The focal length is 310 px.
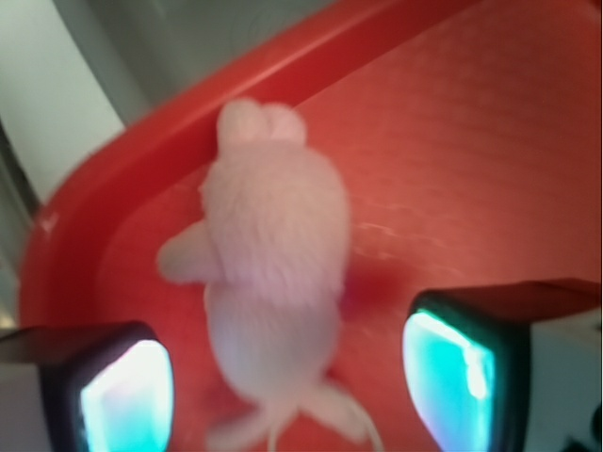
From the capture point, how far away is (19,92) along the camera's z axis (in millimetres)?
138

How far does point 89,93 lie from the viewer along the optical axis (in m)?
0.138
